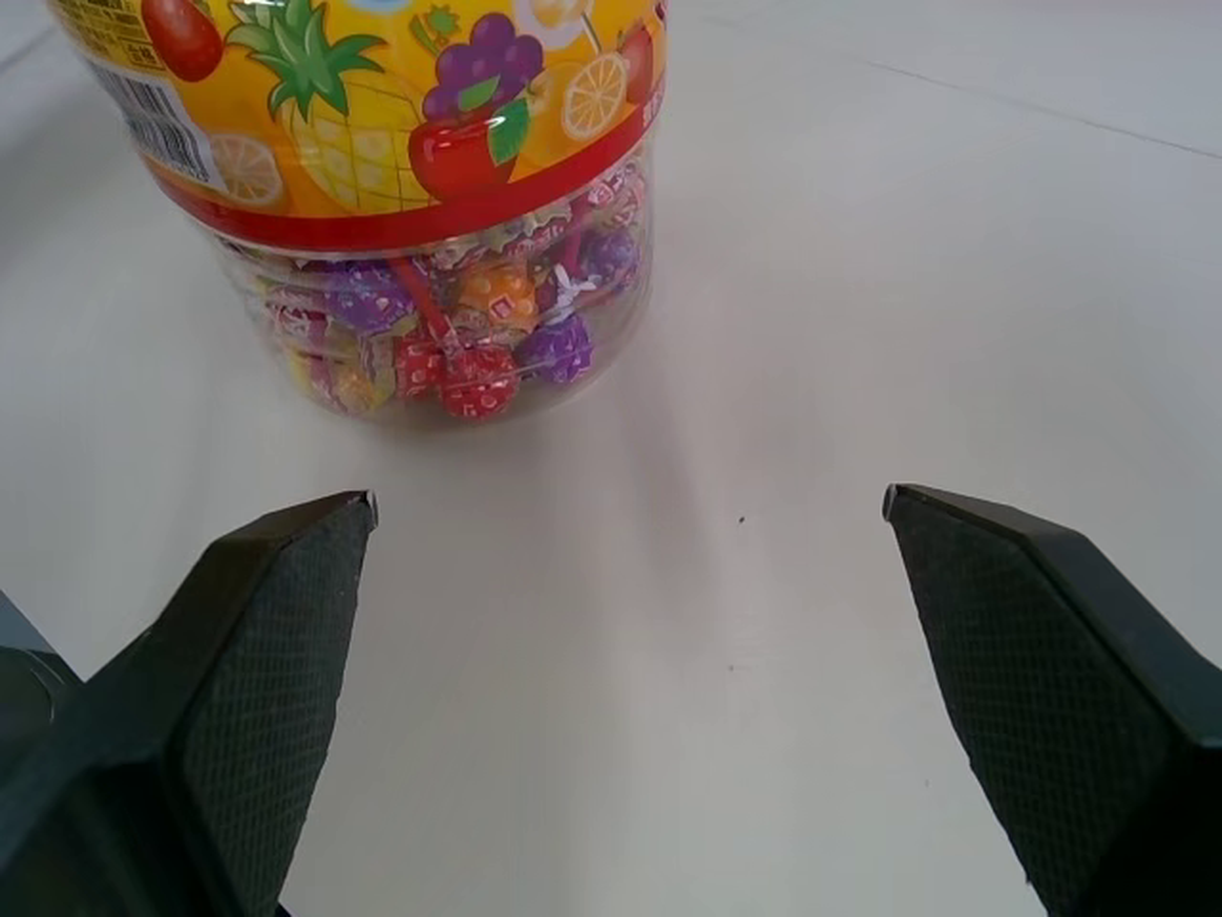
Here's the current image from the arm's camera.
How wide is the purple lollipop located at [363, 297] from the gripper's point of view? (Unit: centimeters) 2.0 centimeters
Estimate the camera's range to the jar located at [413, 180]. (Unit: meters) 0.150 meters
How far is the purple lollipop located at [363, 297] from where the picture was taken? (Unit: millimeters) 177 millimeters
